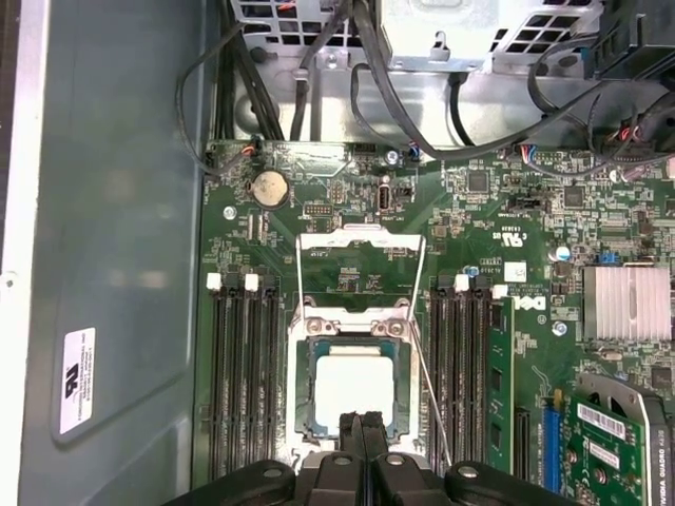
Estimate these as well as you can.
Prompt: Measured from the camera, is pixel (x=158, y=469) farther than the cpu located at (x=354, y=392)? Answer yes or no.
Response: No.

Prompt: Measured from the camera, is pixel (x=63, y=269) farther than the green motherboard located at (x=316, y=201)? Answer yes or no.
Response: No.

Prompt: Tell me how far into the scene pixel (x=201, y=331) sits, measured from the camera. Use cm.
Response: It's about 24.0 centimeters away.

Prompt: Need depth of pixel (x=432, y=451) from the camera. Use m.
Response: Roughly 0.237 meters.

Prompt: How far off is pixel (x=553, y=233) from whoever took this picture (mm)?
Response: That's 247 millimeters.

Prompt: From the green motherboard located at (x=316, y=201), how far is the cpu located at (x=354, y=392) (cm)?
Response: Straight line: 11.1 centimeters.

